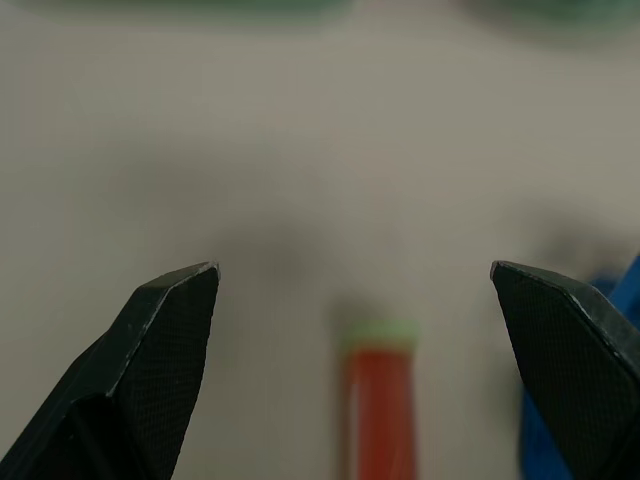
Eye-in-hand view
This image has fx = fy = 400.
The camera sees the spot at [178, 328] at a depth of 0.075 m.
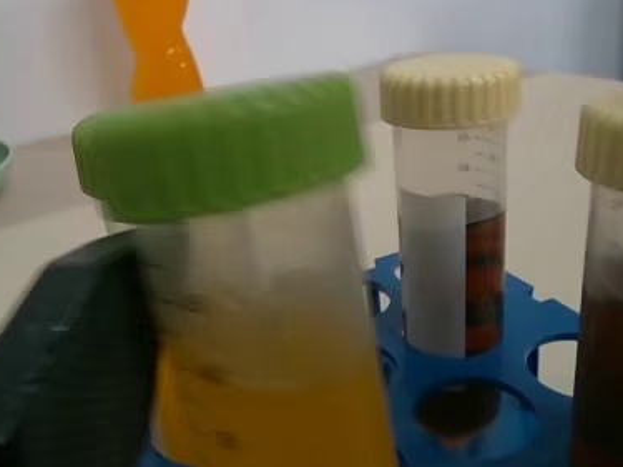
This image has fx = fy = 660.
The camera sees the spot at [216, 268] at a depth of 0.078 m.
